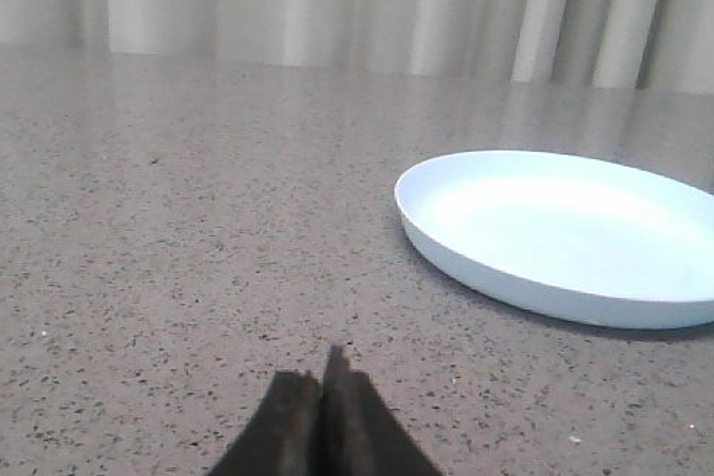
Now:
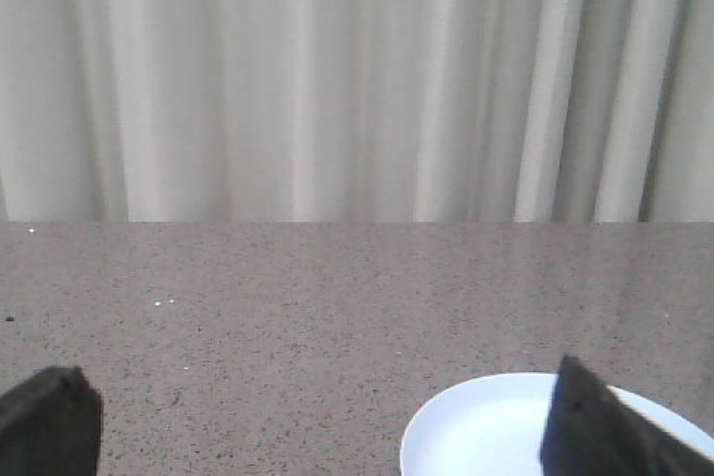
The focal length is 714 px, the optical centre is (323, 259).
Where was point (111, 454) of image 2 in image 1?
[84, 189]
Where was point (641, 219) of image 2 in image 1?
[639, 88]
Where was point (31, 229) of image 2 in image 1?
[5, 48]
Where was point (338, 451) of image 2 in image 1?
[327, 204]
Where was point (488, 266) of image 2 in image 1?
[485, 104]
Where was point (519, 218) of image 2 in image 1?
[516, 78]
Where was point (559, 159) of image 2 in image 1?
[563, 16]
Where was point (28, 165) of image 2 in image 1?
out of view
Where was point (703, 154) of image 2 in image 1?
[707, 21]
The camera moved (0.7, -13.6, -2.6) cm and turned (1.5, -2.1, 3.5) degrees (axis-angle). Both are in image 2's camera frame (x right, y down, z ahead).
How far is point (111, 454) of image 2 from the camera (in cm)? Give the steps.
In image 1: (84, 189)
Lens distortion: small
Without the rotation = (84, 189) rotated by (-1.5, 2.1, -3.5) degrees = (110, 222)
Disparity in y = 222 - 454 = -232 px
Pixels from centre = 222 - 259 = -37 px
Depth = (focal length * move down - pixels from centre * move ahead) / disparity = (714 * (-13.6) - (-37) * (-2.6)) / (-232) = (-9710.4 - 96.2) / (-232) = -9806.6 / (-232) = 42.3 cm
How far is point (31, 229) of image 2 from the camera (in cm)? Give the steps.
In image 1: (5, 48)
Lens distortion: small
Without the rotation = (5, 48) rotated by (-1.5, 2.1, -3.5) degrees = (27, 90)
Disparity in y = 90 - 229 = -139 px
Pixels from centre = 90 - 259 = -169 px
Depth = (focal length * move down - pixels from centre * move ahead) / disparity = (714 * (-13.6) - (-169) * (-2.6)) / (-139) = (-9710.4 - 439.4) / (-139) = -10149.8 / (-139) = 73.0 cm
